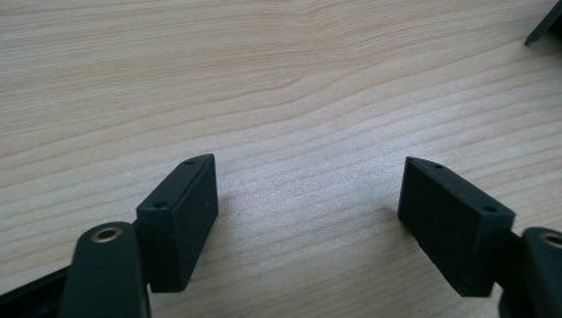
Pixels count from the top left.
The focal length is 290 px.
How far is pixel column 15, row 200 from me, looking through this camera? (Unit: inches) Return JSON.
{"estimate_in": 4.2}
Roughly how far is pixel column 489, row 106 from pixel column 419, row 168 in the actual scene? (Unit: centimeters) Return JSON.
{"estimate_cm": 8.1}
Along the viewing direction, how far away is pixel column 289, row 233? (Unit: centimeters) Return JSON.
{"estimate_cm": 10.4}
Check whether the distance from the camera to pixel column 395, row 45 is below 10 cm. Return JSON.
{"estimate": false}
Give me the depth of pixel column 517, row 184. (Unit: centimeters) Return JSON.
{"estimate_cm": 11.4}
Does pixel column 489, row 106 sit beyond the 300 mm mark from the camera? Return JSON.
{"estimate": false}
